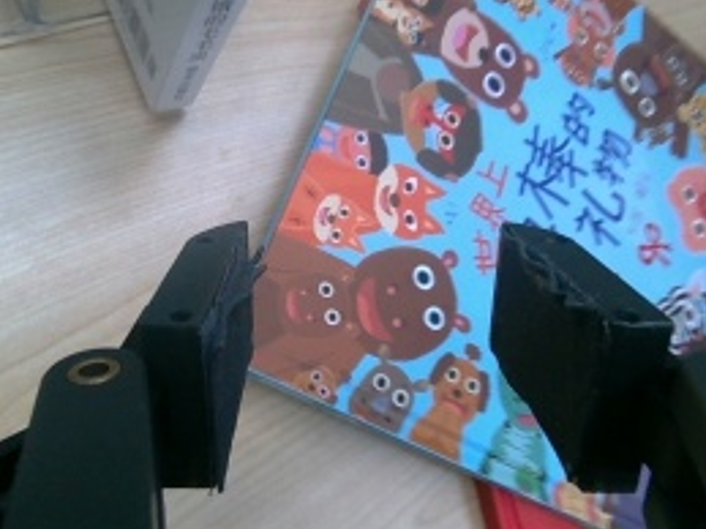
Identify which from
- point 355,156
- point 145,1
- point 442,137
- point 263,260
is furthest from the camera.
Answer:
point 442,137

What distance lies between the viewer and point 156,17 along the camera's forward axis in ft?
0.568

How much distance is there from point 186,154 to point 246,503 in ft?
0.414

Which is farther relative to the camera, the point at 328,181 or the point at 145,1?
the point at 328,181

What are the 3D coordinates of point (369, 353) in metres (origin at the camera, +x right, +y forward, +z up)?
(0.005, 0.211, -0.031)

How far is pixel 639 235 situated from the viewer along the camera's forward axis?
0.292 meters

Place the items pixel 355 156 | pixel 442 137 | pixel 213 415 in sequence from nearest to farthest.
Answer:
pixel 213 415
pixel 355 156
pixel 442 137

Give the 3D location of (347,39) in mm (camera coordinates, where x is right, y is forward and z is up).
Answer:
(-3, 260, 99)

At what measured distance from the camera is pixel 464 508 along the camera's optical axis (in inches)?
9.54

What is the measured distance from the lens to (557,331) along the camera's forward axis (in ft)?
0.276

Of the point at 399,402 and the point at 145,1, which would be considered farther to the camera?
the point at 399,402

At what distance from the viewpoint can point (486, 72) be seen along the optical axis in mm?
265

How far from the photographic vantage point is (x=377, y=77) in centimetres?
23.6

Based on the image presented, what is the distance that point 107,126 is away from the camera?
0.203 m

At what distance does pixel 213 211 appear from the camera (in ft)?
0.709

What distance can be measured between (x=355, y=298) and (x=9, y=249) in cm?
11.6

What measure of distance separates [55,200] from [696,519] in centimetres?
19.1

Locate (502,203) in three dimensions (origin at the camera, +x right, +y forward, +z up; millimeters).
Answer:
(63, 255, 26)

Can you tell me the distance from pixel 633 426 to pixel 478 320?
16.0cm

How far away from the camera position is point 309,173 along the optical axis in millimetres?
214

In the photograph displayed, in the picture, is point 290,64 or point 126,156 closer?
point 126,156

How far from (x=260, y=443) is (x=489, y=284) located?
10.9 centimetres

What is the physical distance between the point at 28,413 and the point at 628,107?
300 mm
